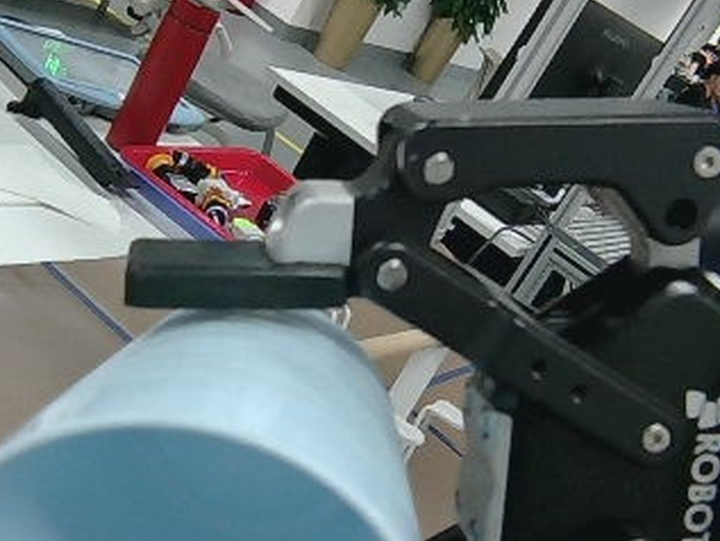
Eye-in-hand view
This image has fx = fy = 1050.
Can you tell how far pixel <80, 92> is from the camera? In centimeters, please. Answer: It's roughly 138.6 cm from the lens.
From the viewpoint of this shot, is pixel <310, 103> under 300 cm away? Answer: Yes
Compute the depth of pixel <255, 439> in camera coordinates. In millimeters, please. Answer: I'd say 138 mm.
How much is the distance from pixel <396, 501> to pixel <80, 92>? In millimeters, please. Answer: roughly 1316 mm
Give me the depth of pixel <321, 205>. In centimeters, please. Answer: Estimated at 17.8 cm.
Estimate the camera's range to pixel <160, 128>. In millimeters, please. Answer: Approximately 1372 mm.
